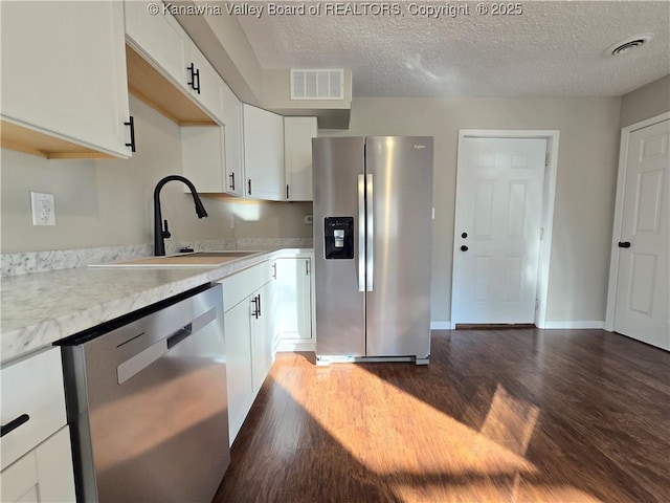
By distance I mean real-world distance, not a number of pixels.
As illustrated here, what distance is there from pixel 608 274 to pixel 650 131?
1.42 meters

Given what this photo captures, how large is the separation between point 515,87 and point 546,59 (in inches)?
17.9

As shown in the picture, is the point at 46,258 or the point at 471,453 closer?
the point at 46,258

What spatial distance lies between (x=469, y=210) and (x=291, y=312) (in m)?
2.14

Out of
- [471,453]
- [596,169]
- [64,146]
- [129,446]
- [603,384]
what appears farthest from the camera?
[596,169]

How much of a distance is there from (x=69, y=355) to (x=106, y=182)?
1.11m

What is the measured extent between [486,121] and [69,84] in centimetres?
326

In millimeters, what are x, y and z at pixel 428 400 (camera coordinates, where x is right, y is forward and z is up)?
(602, 1757, -958)

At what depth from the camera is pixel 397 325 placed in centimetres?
221

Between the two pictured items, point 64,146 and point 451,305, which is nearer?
point 64,146

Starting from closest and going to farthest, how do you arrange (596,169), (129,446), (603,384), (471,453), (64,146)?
(129,446), (64,146), (471,453), (603,384), (596,169)

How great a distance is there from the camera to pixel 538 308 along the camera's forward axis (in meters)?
3.05

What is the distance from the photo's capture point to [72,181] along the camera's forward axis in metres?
1.15

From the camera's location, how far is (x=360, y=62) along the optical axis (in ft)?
7.27

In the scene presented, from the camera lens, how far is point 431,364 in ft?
7.38

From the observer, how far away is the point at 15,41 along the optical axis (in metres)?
0.71

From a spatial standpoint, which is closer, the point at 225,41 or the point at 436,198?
the point at 225,41

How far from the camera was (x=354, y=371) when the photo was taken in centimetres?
215

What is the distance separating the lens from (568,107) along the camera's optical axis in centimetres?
287

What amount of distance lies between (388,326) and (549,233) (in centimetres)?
217

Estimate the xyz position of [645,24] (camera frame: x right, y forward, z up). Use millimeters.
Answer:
(2065, 1820, 1508)

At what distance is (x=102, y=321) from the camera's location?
0.57 m

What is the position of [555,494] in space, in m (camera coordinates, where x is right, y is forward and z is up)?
(0.92, 1.14, -1.01)
